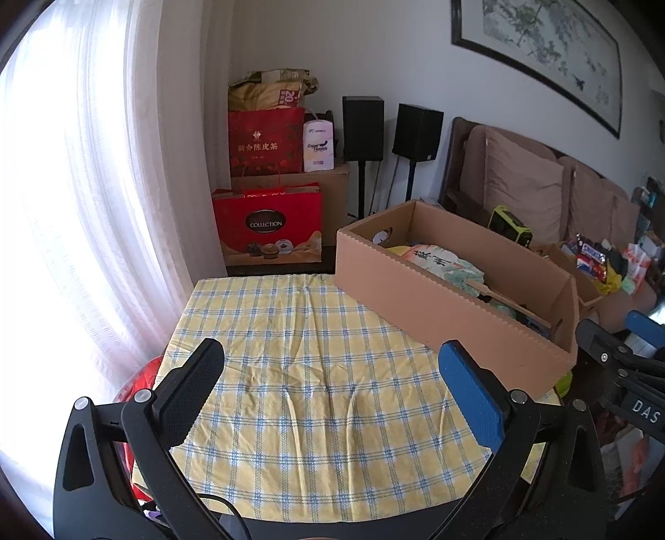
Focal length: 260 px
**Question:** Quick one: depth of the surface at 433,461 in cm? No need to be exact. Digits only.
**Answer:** 21

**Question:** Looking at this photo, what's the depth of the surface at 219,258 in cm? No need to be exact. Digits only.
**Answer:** 62

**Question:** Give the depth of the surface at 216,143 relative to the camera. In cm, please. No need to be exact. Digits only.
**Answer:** 61

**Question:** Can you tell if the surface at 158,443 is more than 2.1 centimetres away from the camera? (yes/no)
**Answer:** Yes.

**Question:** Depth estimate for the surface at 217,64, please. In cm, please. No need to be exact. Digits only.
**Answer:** 46

